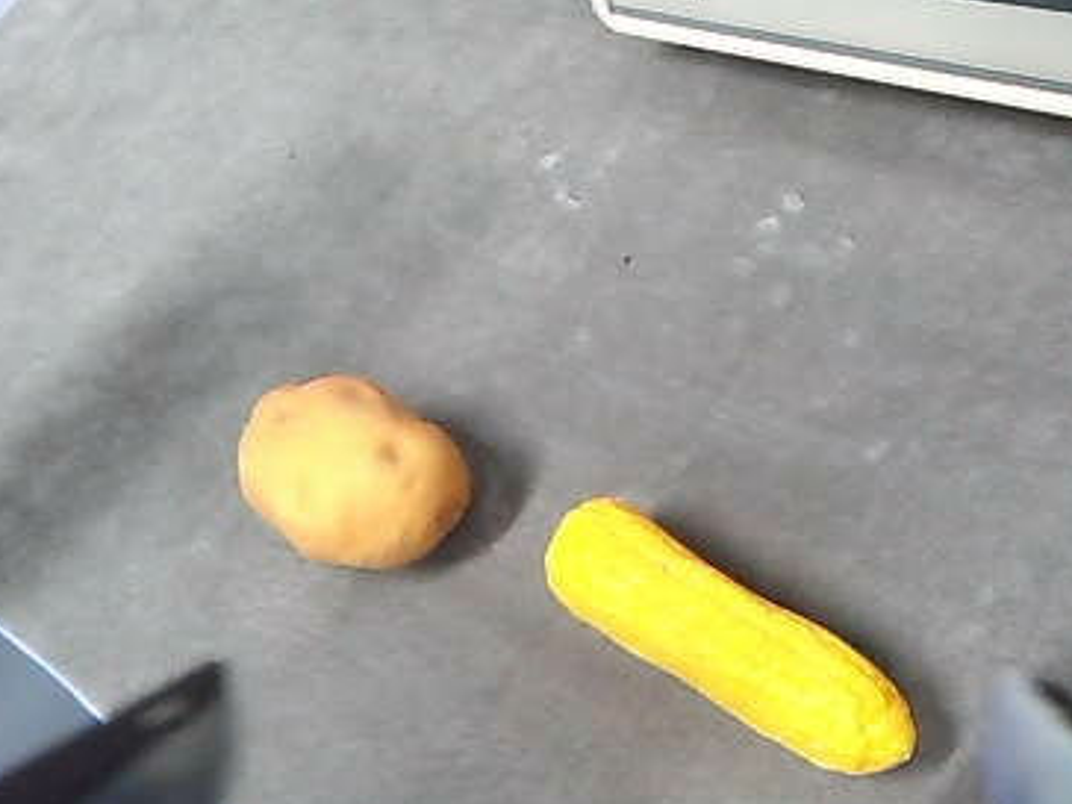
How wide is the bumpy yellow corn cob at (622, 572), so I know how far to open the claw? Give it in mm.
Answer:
33 mm
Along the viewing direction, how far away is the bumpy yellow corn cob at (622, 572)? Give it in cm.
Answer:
40.3 cm
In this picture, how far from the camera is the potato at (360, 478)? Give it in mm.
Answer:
445 mm
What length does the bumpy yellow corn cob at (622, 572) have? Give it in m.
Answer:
0.127 m
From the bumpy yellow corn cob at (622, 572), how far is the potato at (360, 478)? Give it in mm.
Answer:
101 mm
